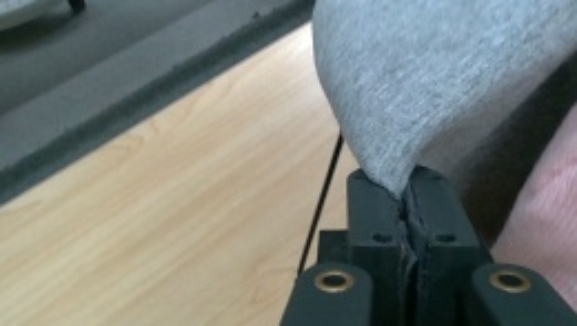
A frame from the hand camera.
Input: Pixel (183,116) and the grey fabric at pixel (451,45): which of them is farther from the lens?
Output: pixel (183,116)
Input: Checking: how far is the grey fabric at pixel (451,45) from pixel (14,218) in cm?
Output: 34.7
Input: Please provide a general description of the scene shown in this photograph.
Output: A dark two-jawed gripper at the lower right is pinching a piece of soft cloth and bunching it to a point. Beneath it is a pale surface with a visible wood grain, and a pink item appears at the right edge. A darker grey area lies beyond the surface at the upper left.
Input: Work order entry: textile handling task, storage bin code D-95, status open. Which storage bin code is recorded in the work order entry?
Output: The recorded storage bin code is D-95.
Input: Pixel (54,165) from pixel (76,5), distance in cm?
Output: 67.8
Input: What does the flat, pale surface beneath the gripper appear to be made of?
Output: It appears to be made of wood or a wood-effect laminate.
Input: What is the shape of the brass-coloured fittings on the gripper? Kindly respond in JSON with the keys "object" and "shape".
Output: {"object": "brass-coloured fittings", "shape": "ring"}
